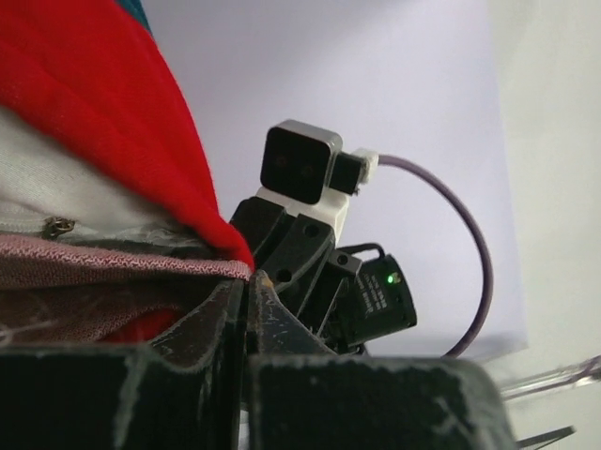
depth from camera for the pink hem at (57, 257) -> 11.2 cm.
Depth check: which is nearer the camera, the surface at (534, 162) or the surface at (18, 54)? -> The surface at (18, 54).
What's the depth of the surface at (426, 231) in this frame? -> 86.7 cm.
